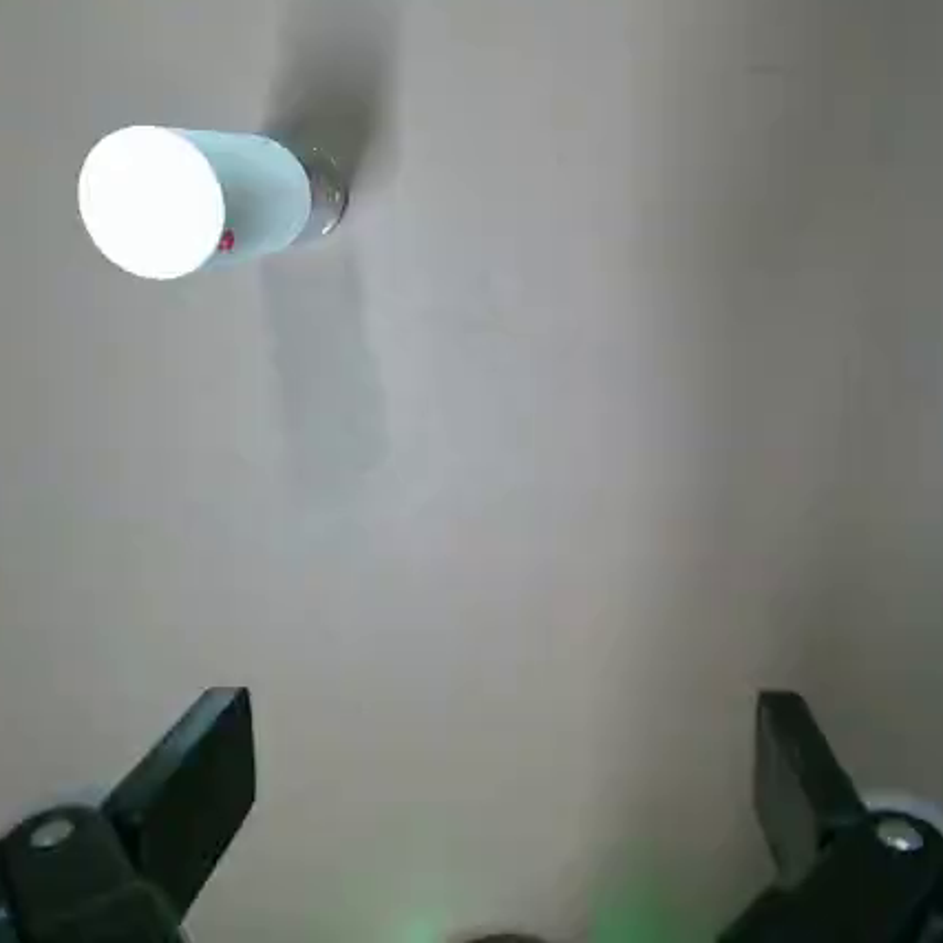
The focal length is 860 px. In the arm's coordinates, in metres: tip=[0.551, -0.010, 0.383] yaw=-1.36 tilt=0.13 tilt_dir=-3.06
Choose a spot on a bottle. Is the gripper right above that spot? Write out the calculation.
Bottle: at (210, 197)
Where the gripper would land: (563, 348)
Offset right in the picture ≈ -0.135 m
Offset up in the picture ≈ 0.090 m
Picture right, in the arm's axes = (cos(yaw), sin(yaw)) = (cos(-1.36), sin(-1.36)) = (0.209, -0.978)
Picture up, in the arm's axes = (-sin(yaw), cos(yaw)) = (0.978, 0.209)
Move = offset right × picture right + offset up × picture up = -0.135 × (0.209, -0.978) + 0.090 × (0.978, 0.209) = (0.060, 0.151) m
Goal = tip + move = (0.551, -0.010) + (0.060, 0.151) = (0.611, 0.141) m
Distance to move = √(0.060² + 0.151²) = 0.162 m
Lined up (within 0.02 m)? 0.162 ≥ 0.02, so no
